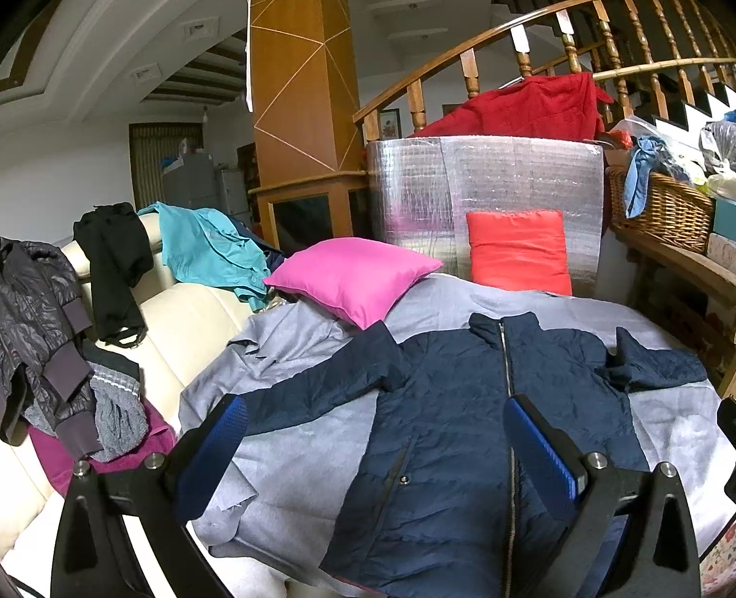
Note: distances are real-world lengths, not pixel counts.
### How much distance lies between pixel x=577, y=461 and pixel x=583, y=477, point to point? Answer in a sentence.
The distance is about 7 mm.

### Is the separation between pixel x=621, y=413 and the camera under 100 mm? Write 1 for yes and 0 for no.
0

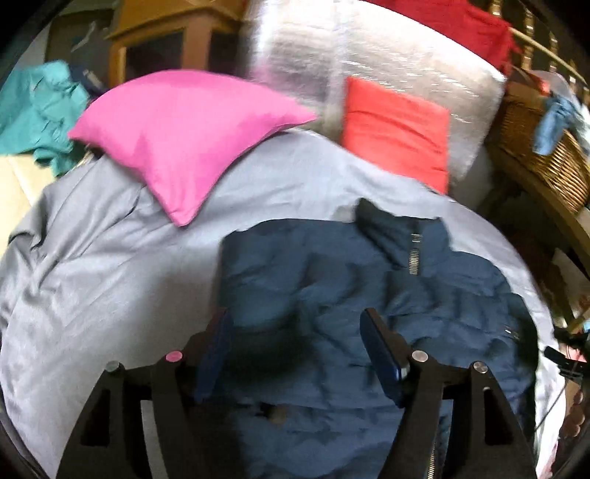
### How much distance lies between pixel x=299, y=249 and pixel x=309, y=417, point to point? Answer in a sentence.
The distance is about 180 mm.

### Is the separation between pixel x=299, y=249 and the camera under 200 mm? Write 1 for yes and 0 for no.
0

